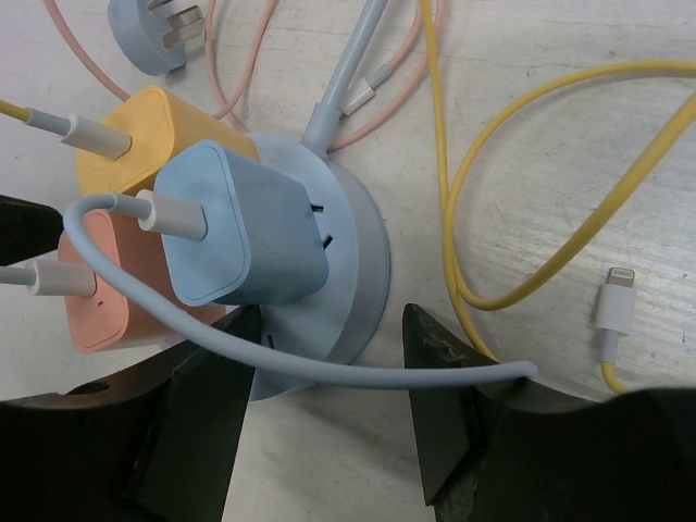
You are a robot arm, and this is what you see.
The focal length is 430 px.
- Work out how far the spot at pixel (146, 245) is from the camera's viewpoint. In inches, please.
- 5.2 inches
- What's the depth to the spot at pixel (555, 164)? In inches, please.
- 5.5 inches
- In terms of depth, which comes first from the camera: the spot at pixel (301, 280) or the spot at pixel (378, 313)?
- The spot at pixel (301, 280)
- I want to know how far the spot at pixel (451, 425) is from the camera. In inches, please.
- 3.2 inches
- how far away is the spot at pixel (524, 95) from the camera in this shot
In inches, please.
- 5.7 inches
